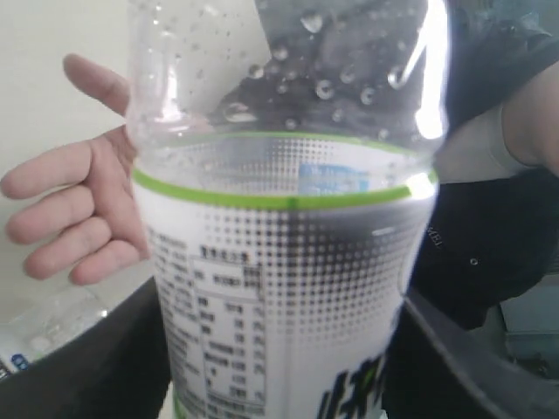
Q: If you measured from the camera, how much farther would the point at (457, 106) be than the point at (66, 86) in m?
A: 0.139
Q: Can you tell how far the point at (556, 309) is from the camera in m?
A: 2.036
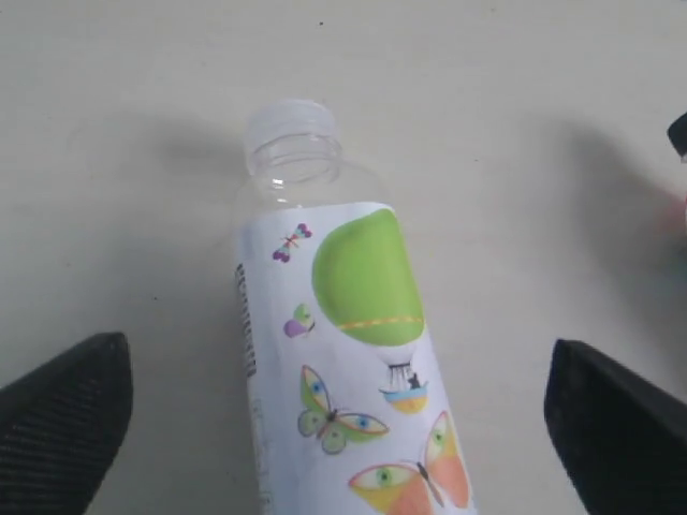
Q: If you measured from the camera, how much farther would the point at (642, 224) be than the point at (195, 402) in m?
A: 0.070
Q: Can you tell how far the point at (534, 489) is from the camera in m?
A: 0.208
